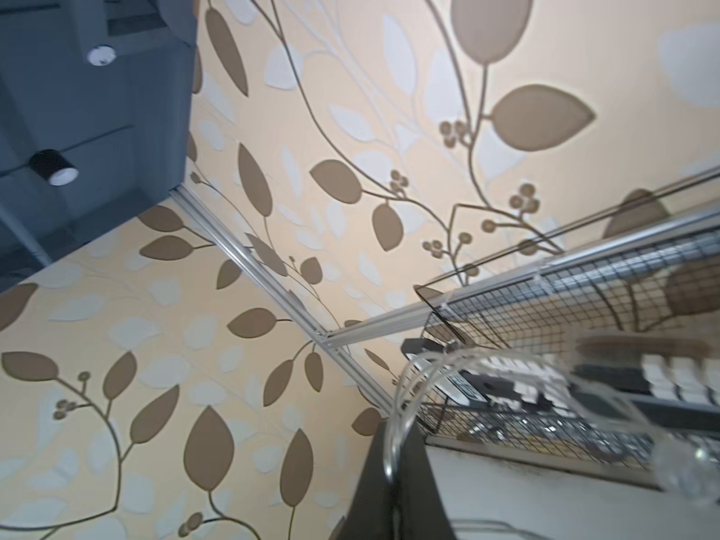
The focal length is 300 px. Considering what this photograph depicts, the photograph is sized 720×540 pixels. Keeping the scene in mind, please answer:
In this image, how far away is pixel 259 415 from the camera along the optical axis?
2.526 feet

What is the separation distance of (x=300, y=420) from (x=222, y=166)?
599mm

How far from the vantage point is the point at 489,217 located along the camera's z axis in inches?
14.25

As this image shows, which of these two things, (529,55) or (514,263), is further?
(514,263)

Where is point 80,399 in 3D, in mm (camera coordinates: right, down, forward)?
(-521, 227, 631)

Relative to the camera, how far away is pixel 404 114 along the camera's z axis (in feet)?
1.137

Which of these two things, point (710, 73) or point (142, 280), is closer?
point (710, 73)

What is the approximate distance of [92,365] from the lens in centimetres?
65.3

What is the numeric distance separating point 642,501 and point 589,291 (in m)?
0.386

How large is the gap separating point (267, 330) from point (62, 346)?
37.5 centimetres

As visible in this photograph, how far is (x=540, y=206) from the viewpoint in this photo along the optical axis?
32.1cm

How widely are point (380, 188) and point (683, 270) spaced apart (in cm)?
34.5

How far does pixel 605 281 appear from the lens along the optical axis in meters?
0.309

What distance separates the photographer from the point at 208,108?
0.548m

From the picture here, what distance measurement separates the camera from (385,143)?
383 mm

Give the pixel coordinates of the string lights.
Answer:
(401, 387)

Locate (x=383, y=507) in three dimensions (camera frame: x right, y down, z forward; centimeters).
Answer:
(0.5, 4.6, 6.4)
